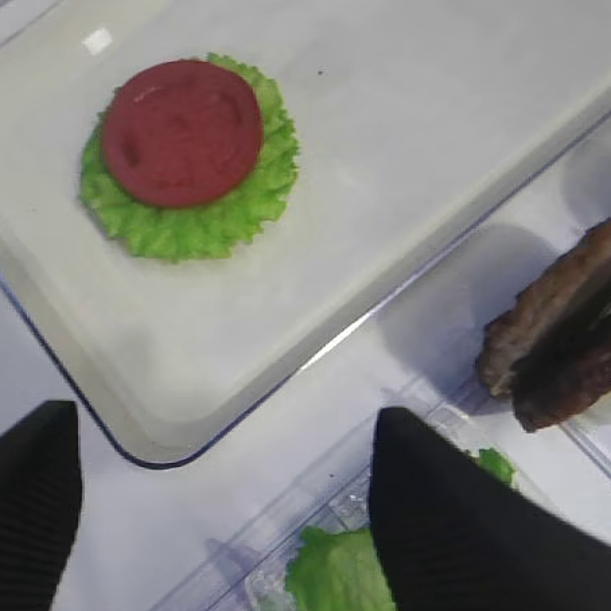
I need the distance between the fingertips and the meat patties at (580, 325). Measure in cm. Just the number.
18.9
